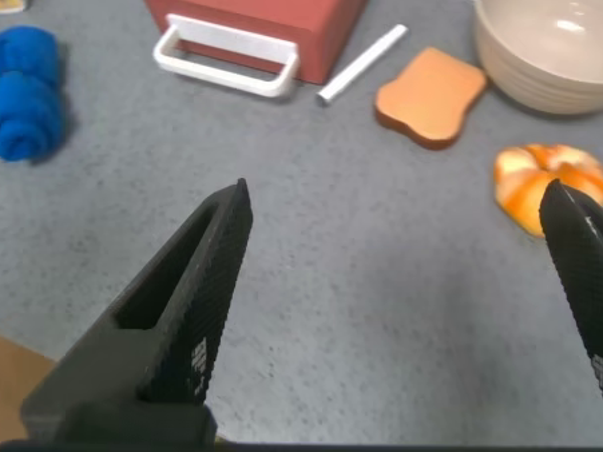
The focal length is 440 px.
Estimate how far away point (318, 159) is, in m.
0.446
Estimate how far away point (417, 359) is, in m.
0.359
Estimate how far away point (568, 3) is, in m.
0.480
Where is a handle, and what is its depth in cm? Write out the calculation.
Position in the image: (274, 50)
Edge pixels: (219, 85), (234, 28)
Size in the image = √((234 - 219)² + (85 - 28)²) = 59 px
Physical size ≈ 6.3 cm
Depth = focal length · physical size / size in the image = 440 · 6.3 / 59 = 47.0 cm
